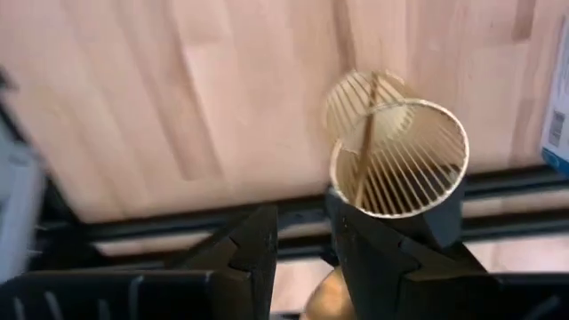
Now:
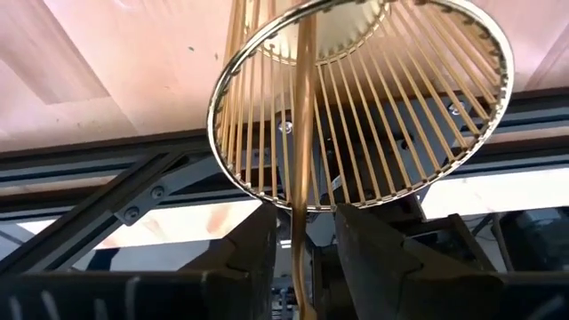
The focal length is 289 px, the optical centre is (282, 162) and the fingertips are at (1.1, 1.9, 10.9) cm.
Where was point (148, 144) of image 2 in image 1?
[235, 209]
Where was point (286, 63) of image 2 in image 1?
[352, 152]
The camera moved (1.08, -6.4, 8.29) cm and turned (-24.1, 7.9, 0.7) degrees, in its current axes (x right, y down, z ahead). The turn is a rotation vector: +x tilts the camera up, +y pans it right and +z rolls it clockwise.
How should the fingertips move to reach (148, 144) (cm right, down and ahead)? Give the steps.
In image 1: (235, 209)
Lens distortion: small
Corrected for the turn = (235, 209) rotated by (24.1, -7.9, -0.7) degrees = (191, 85)
Shift in y = 85 - 144 = -59 px
Pixels from centre = 85 - 162 = -77 px
Depth = (focal length * move down - pixels from centre * move ahead) / shift = (289 * (-6.4) - (-77) * 8.29) / (-59) = (-1849.6 - (-638.33)) / (-59) = -1211.27 / (-59) = 20.5 cm
Right of the camera = (x - centre x) * depth / focal length = (148 - 282) * 20.5 / 289 = -9.5 cm
Down from the camera = (y - centre y) * depth / focal length = (144 - 162) * 20.5 / 289 = -1.3 cm
Offset = (right, down, depth) - fingertips = (-9.5, -1.3, 20.5) - (1.1, 1.9, 10.9) = (-10.6, -3.2, 9.6) cm
Between the fingers? no
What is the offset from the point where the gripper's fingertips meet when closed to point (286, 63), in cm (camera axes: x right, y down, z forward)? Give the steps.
In image 1: (352, 152)
Lens distortion: small
Corrected for the turn = (352, 152) rotated by (24.1, -7.9, -0.7) degrees = (315, 22)
Shift in y = 22 - 63 = -41 px
Pixels from centre = 22 - 162 = -140 px
Depth = (focal length * move down - pixels from centre * move ahead) / shift = (289 * (-6.4) - (-140) * 8.29) / (-41) = (-1849.6 - (-1160.6)) / (-41) = -689 / (-41) = 16.8 cm
Right of the camera = (x - centre x) * depth / focal length = (286 - 282) * 16.8 / 289 = 0.2 cm
Down from the camera = (y - centre y) * depth / focal length = (63 - 162) * 16.8 / 289 = -5.8 cm
Offset = (right, down, depth) - fingertips = (0.2, -5.8, 16.8) - (1.1, 1.9, 10.9) = (-0.9, -7.7, 5.9) cm
Between the fingers? no
